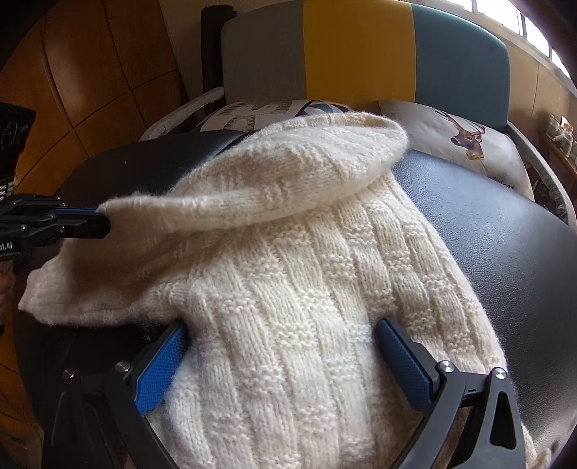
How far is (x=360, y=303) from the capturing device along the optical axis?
101 millimetres

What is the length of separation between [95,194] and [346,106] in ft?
2.53

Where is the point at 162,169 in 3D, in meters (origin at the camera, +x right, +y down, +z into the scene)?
(-0.198, -0.107, 0.305)

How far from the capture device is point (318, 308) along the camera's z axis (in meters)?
0.09

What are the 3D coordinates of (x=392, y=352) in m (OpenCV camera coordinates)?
(0.047, 0.052, 0.082)

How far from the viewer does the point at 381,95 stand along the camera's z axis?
0.59 metres

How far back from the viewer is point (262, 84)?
72.9 cm

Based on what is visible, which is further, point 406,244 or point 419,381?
point 406,244

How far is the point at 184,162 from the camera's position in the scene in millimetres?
301

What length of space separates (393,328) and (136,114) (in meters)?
1.41

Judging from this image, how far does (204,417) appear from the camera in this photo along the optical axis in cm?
6.5

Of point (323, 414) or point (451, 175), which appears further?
point (451, 175)

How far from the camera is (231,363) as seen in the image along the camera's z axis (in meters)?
0.08

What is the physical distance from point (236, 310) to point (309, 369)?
0.04 meters

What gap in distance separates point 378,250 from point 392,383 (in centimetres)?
6.8

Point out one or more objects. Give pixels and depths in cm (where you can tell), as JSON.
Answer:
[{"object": "black padded worktop", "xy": [506, 245]}, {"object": "cream knitted sweater", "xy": [288, 289], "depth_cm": 9.6}]

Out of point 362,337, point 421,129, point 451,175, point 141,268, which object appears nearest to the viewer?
point 362,337

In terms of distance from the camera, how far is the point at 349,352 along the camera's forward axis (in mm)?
86
